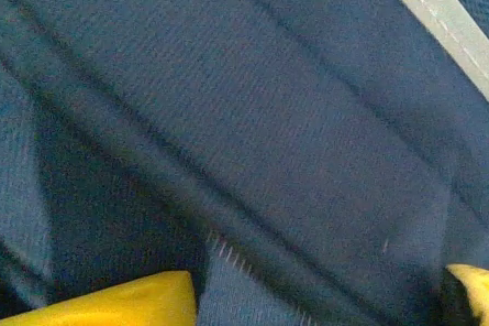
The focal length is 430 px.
Input: Along the approach direction, how far must the gripper still advance to reach the bag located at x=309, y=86? [centimeters]
Output: 1.9 centimeters
Input: For the fingers to point straight at the bag, how much horizontal and vertical travel is needed? [centimeters]
Output: 0.2 centimeters left / 3.9 centimeters up
